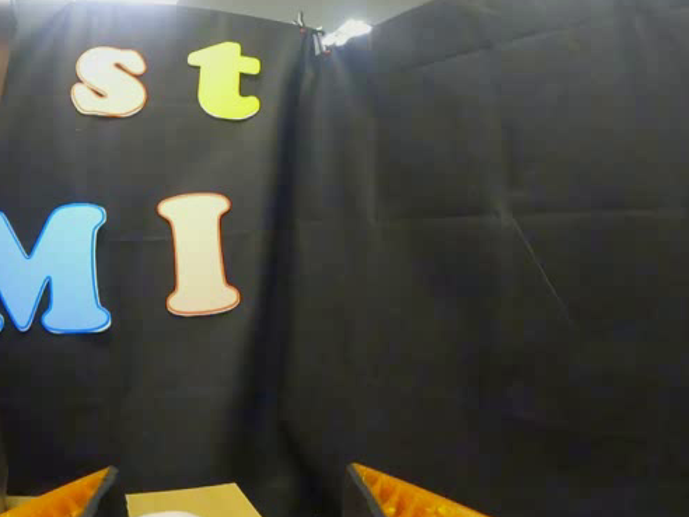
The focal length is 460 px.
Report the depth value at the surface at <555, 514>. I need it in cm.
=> About 51.9 centimetres.
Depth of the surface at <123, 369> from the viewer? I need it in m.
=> About 0.778 metres.
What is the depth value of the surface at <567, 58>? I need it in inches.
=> About 24.4 inches.
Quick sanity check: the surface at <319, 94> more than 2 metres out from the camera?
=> No.
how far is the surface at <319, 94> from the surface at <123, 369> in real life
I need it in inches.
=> About 34.1 inches.
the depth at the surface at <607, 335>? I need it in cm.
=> About 53.7 centimetres.
